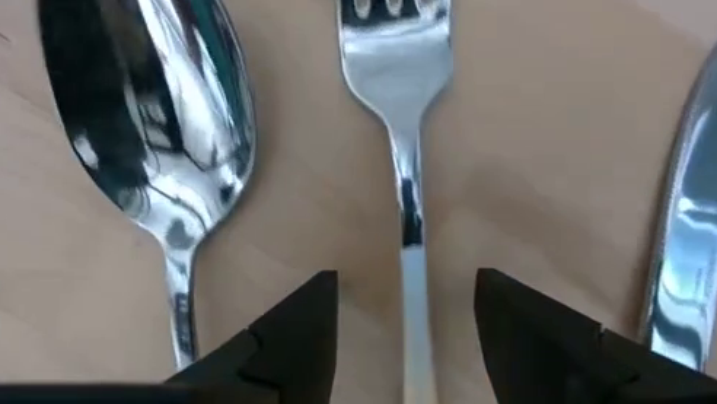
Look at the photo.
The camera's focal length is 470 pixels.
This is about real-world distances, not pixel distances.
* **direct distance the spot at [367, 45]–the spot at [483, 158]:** 0.036 m
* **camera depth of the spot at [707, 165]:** 0.106 m
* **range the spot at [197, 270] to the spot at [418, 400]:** 0.060 m
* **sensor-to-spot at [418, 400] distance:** 0.110 m
